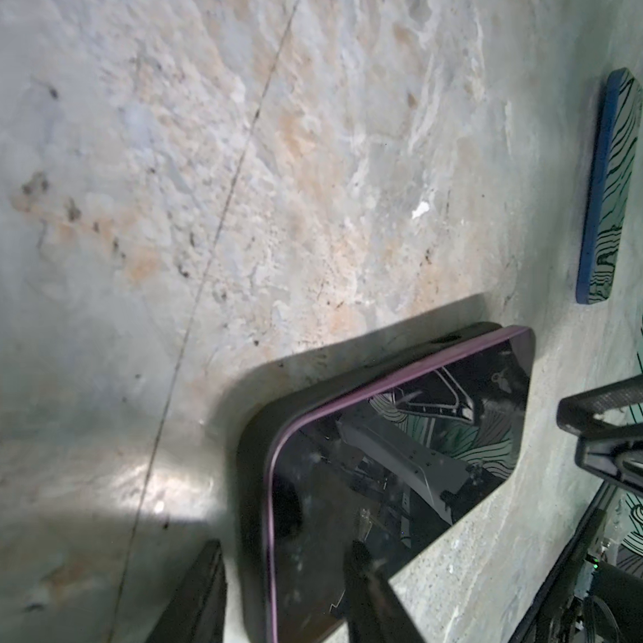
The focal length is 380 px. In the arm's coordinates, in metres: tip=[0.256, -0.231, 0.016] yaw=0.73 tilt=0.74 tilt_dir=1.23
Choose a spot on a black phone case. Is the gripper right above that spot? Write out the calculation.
Black phone case: pixel (252, 463)
Going straight down, the gripper lands at: (277, 561)
Error right in the picture ≈ -0.003 m
Error up in the picture ≈ 0.023 m
Picture right, in the arm's axes = (cos(yaw), sin(yaw)) = (cos(0.73), sin(0.73)) = (0.745, 0.667)
Picture up, in the arm's axes = (-sin(yaw), cos(yaw)) = (-0.667, 0.745)
Move = error right × picture right + error up × picture up = -0.003 × (0.745, 0.667) + 0.023 × (-0.667, 0.745) = (-0.018, 0.015) m
New position = tip + move = (0.256, -0.231) + (-0.018, 0.015) = (0.238, -0.216) m
Distance to move = √((-0.018)² + 0.015²) = 0.023 m
Lined up (within 0.02 m)? 0.023 ≥ 0.02, so no
